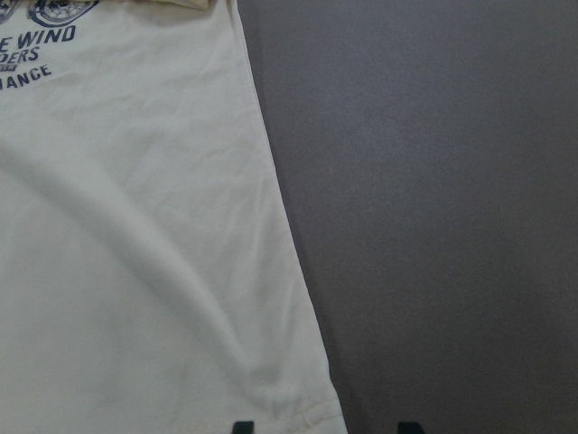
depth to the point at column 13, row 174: 234 millimetres
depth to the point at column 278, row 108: 244 millimetres
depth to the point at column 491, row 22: 263 millimetres
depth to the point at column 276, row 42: 269 millimetres
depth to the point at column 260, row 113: 243 millimetres
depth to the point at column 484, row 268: 192 millimetres
